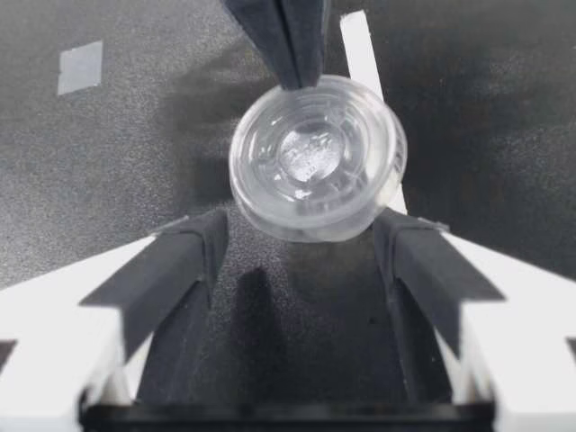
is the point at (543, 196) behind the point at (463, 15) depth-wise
No.
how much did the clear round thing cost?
i can't tell its price from a photo.
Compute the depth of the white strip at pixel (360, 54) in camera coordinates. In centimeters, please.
18.6 centimeters.
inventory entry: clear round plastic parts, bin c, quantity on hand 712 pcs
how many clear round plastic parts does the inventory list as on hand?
the inventory lists 712 pcs on hand.
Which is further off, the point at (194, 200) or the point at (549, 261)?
The point at (194, 200).
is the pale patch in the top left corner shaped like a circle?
no, it's roughly square
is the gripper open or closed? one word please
open
